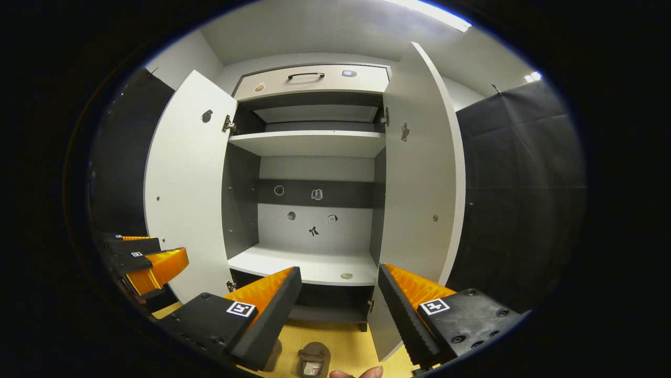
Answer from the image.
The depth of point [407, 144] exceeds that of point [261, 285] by 17 centimeters.
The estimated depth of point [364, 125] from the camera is 66 centimeters.
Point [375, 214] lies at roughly 62 centimeters from the camera.
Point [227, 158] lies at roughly 44 centimeters from the camera.
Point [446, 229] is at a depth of 15 centimeters.
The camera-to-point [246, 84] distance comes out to 40 centimeters.
